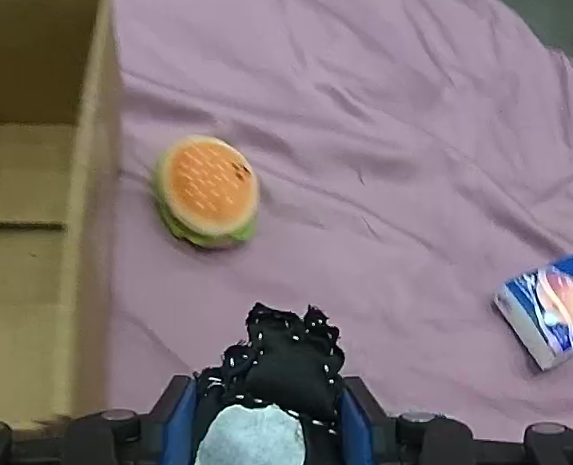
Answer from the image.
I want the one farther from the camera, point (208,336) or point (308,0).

point (308,0)

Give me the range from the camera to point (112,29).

0.241 m

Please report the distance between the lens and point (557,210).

0.362 m

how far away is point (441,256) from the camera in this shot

0.322 m

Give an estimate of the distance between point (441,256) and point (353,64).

0.146 m

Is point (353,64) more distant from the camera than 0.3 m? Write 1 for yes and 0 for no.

1

